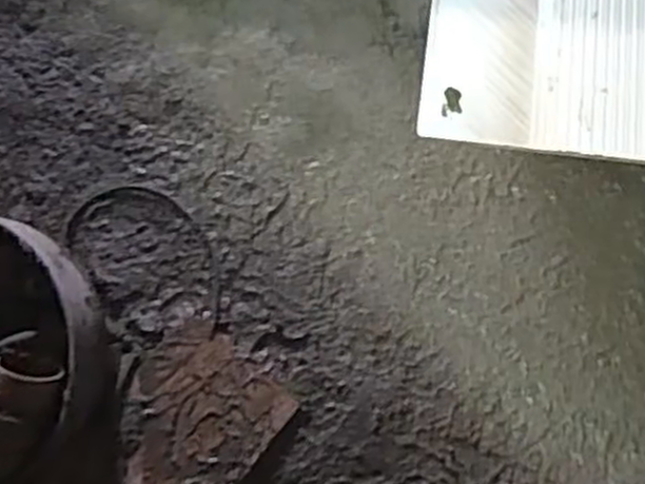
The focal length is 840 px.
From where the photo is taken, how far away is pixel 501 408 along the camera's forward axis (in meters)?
0.829

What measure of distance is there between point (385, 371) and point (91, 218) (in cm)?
35.2

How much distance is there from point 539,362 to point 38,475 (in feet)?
1.604

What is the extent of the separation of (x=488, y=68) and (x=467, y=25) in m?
0.033

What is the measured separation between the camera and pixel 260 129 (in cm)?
90.6

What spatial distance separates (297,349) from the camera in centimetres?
85.8

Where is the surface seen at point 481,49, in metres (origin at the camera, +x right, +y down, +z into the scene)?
(0.102, -0.123, 0.521)

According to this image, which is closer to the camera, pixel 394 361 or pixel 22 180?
pixel 394 361

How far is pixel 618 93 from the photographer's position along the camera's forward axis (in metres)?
0.506

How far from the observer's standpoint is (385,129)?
0.894 metres

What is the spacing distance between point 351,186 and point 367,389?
0.209 meters

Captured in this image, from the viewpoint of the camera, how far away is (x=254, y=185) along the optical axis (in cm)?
89.9

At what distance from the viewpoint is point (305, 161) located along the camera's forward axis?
0.896 meters

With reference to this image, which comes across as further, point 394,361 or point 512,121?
point 394,361

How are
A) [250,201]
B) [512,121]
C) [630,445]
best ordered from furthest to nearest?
[250,201], [630,445], [512,121]

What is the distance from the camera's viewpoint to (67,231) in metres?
0.915

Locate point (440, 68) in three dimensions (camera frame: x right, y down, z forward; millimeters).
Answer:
(75, -110, 520)

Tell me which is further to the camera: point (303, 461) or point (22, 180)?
point (22, 180)

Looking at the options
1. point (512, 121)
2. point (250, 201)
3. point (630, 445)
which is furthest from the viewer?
point (250, 201)

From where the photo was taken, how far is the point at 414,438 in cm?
83.4

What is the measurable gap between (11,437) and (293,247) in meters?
0.311

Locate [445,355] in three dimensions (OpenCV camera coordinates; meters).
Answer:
(0.123, 0.112, 0.843)

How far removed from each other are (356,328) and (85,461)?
0.286 m
